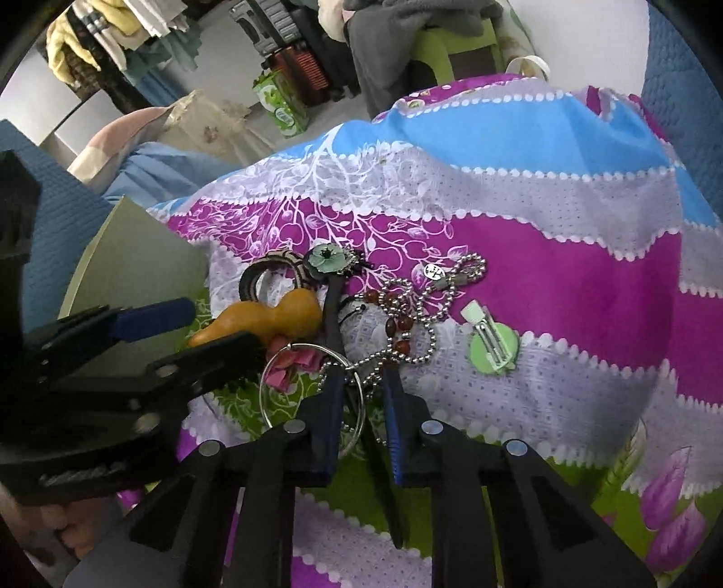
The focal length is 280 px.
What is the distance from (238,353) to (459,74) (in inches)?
23.97

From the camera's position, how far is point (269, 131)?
1.33 metres

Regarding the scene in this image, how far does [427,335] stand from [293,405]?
0.266 ft

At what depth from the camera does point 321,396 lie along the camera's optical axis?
0.10m

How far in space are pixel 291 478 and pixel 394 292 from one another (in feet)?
0.36

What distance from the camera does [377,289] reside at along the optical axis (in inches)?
6.12

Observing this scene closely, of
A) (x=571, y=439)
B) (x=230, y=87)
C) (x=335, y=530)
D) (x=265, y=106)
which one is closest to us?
(x=571, y=439)

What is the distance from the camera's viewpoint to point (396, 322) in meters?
0.14

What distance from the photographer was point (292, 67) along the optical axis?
1.04 metres

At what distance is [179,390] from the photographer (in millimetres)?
77

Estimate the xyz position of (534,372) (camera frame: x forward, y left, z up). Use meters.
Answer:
(0.098, -0.074, -0.030)

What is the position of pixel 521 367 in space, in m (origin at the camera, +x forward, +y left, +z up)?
(0.103, -0.070, -0.028)

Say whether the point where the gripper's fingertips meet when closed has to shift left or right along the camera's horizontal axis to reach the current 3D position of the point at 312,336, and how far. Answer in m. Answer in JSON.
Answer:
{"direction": "left", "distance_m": 0.026}

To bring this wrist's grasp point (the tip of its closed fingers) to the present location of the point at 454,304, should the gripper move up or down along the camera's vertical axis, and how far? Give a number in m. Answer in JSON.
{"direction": "up", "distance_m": 0.035}

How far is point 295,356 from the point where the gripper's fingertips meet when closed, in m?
0.04

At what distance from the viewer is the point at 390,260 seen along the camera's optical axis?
16.1cm

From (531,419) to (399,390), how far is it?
59 millimetres

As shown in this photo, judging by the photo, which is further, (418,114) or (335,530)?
(418,114)

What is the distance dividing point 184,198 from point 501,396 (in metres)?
0.46

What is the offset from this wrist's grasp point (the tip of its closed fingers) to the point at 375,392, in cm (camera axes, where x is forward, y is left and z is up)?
(0.1, -0.7, -0.8)

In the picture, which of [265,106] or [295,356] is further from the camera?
[265,106]

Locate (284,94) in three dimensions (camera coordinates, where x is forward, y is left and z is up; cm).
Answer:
(101.2, 35.4, 98.2)

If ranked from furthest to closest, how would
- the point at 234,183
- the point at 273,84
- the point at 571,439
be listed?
the point at 273,84
the point at 234,183
the point at 571,439

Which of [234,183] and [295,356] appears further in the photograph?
[234,183]

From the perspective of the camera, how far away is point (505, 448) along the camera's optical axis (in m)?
0.07

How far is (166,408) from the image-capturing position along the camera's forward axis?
0.06 metres

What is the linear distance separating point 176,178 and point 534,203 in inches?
23.79
